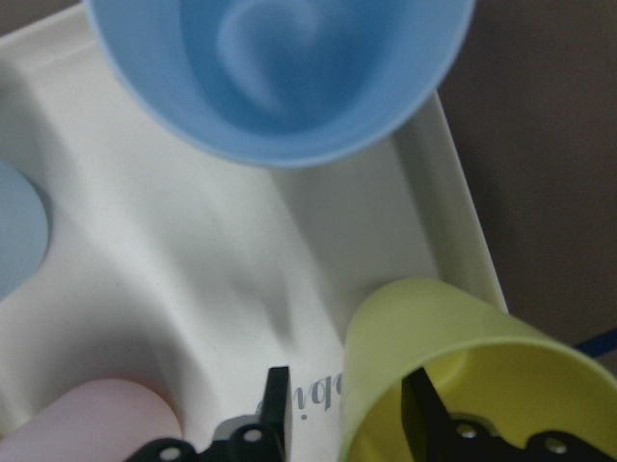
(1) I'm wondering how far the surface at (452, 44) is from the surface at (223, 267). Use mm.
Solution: 124
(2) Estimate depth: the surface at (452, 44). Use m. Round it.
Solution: 0.09
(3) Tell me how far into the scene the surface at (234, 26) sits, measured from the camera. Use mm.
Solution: 159
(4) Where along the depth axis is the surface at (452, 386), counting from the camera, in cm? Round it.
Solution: 19
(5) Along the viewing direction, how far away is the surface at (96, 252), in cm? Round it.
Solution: 18
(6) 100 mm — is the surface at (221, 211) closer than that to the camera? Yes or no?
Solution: No
